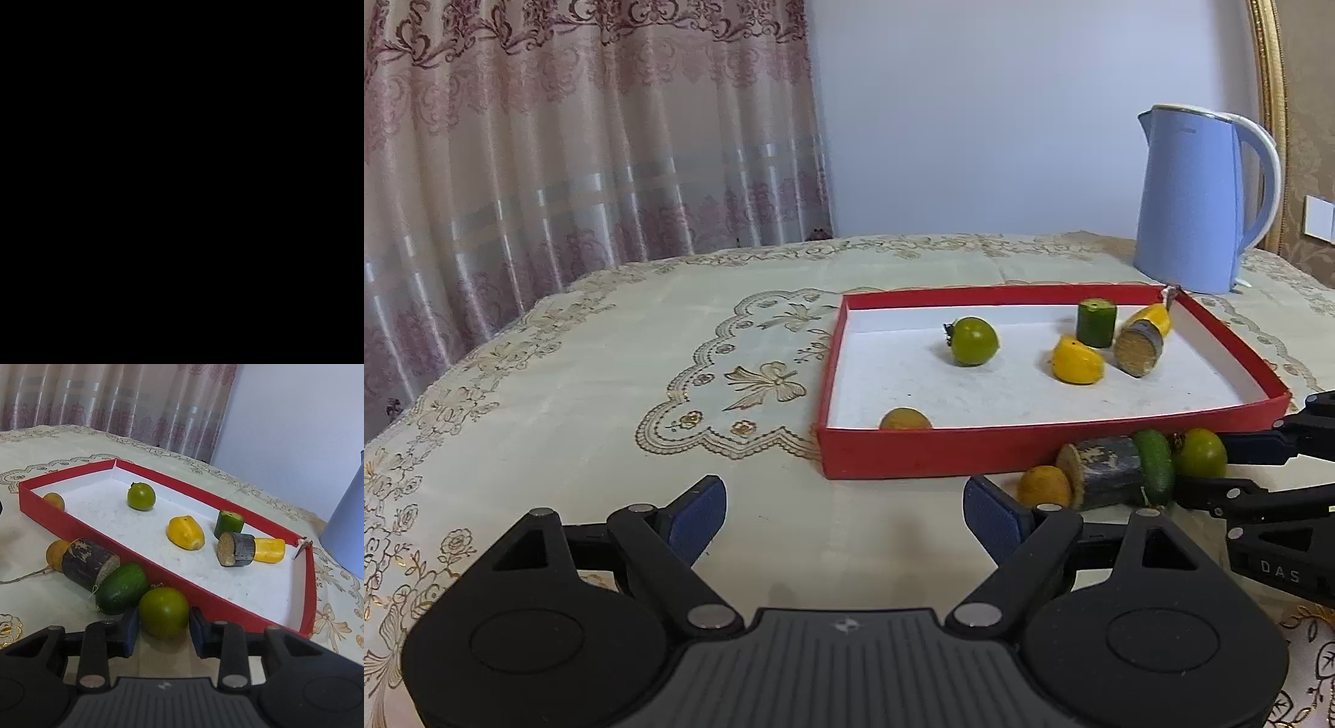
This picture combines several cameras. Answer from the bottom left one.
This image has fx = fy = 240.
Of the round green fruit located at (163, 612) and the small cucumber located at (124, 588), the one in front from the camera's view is the round green fruit.
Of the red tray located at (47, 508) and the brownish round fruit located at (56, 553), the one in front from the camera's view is the brownish round fruit.
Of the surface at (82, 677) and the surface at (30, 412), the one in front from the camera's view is the surface at (82, 677).
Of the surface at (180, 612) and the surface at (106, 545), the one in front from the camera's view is the surface at (180, 612).
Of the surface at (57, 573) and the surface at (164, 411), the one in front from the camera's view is the surface at (57, 573).
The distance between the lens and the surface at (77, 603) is 16cm.
